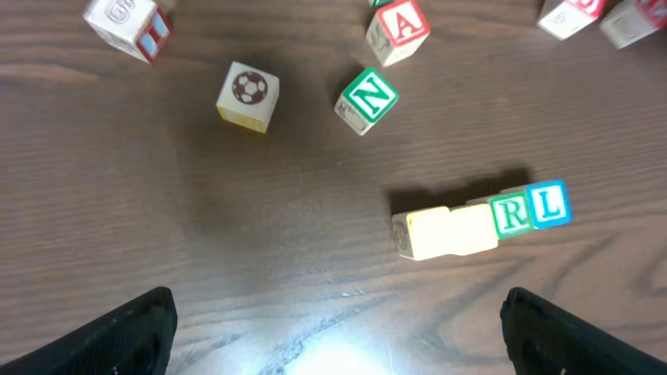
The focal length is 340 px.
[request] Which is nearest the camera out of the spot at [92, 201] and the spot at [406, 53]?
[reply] the spot at [92, 201]
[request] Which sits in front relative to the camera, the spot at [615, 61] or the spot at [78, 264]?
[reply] the spot at [78, 264]
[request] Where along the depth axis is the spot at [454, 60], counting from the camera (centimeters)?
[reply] 26.7cm
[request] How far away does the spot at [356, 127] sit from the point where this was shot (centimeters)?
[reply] 23.8cm
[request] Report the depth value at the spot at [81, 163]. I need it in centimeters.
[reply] 21.4cm
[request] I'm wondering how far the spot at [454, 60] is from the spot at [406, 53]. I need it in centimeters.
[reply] 4.6cm
